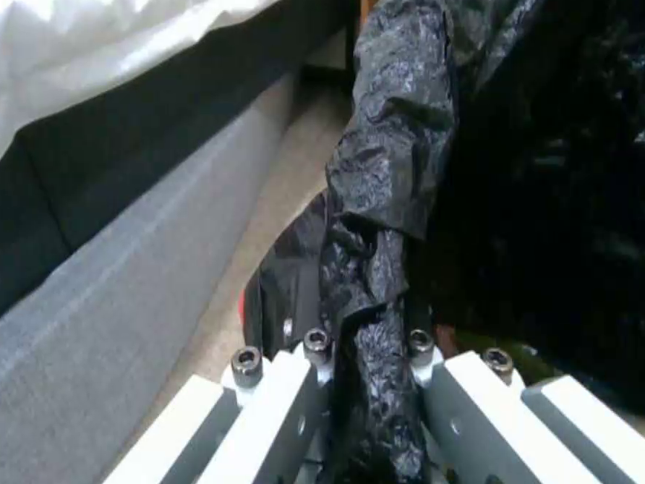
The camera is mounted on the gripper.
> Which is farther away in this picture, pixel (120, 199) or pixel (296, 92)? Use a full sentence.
Between pixel (120, 199) and pixel (296, 92), the one lying at greater depth is pixel (296, 92).
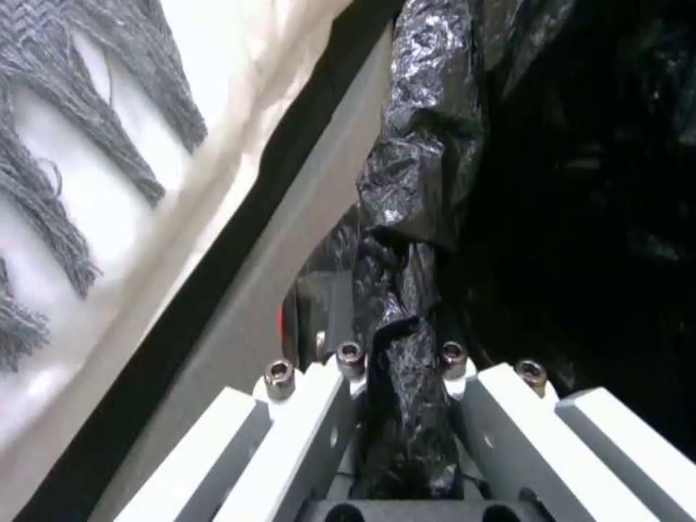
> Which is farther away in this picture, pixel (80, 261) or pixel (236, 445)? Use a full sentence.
Between pixel (80, 261) and pixel (236, 445), the one lying at greater depth is pixel (80, 261).
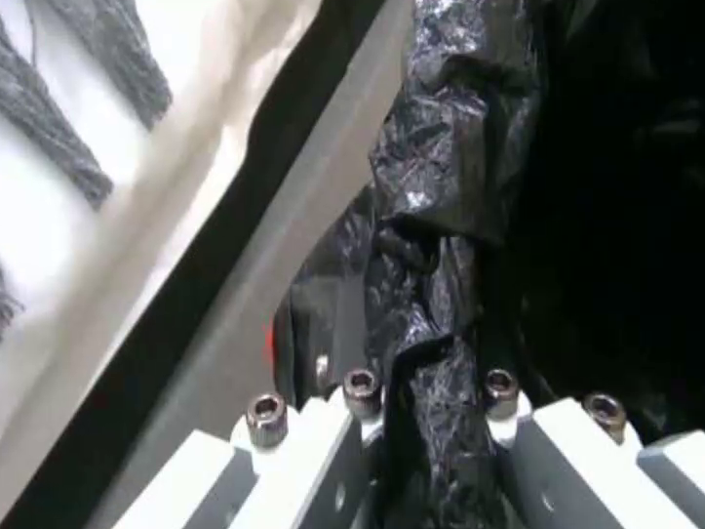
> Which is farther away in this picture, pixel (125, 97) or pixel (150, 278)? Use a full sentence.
Between pixel (125, 97) and pixel (150, 278), the one lying at greater depth is pixel (150, 278).
